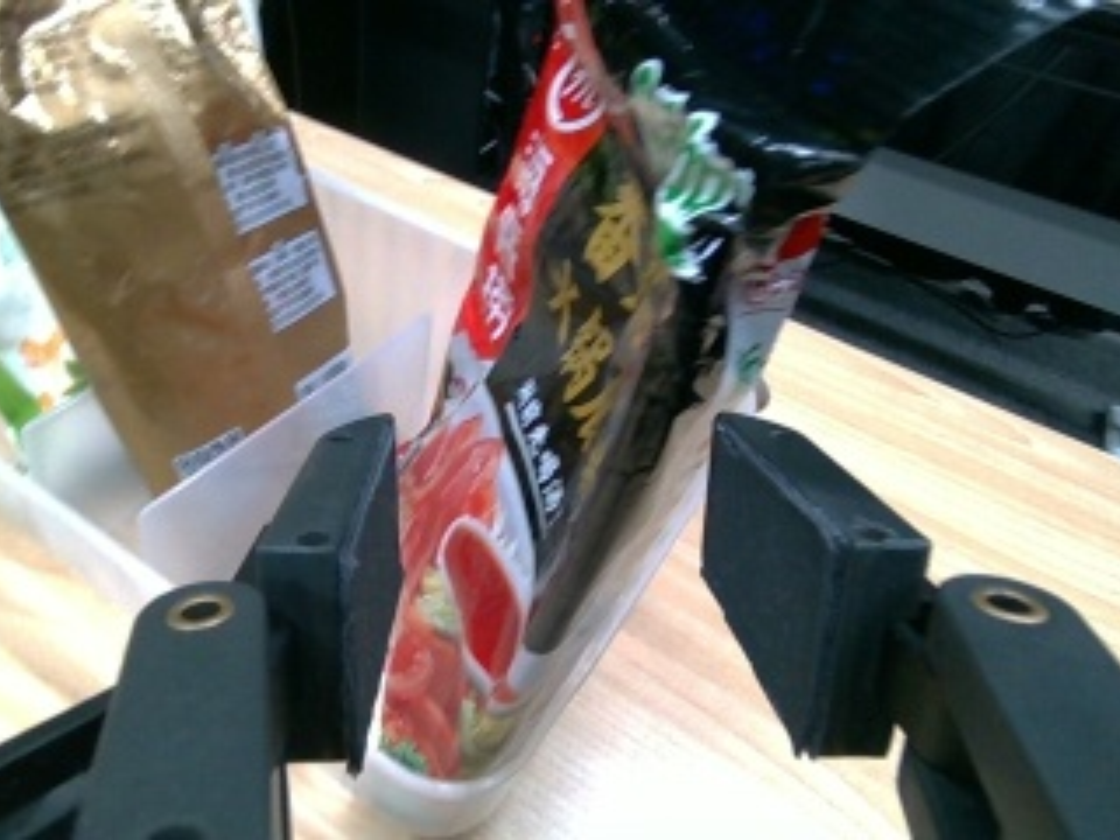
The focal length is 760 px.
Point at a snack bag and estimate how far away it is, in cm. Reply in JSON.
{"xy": [110, 96], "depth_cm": 19.8}
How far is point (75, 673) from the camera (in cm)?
22.4
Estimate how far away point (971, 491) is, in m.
0.341
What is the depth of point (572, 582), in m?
0.126
